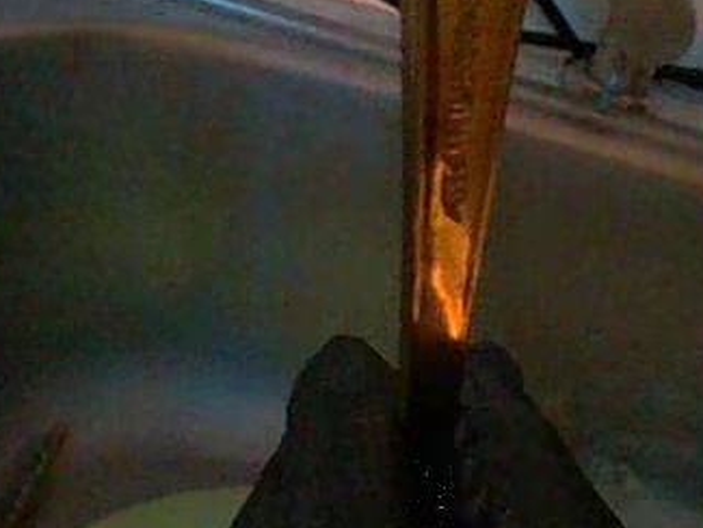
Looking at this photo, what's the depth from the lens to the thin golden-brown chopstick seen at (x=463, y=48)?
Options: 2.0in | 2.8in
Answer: 2.8in
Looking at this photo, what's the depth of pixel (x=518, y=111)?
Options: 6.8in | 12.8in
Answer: 12.8in
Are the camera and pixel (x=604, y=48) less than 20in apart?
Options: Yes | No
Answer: Yes
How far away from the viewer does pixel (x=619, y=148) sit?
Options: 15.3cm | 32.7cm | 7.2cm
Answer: 32.7cm
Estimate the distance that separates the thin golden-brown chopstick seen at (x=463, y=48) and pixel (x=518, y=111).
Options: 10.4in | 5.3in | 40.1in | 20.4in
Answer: 10.4in
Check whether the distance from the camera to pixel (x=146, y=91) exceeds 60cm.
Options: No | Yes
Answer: No
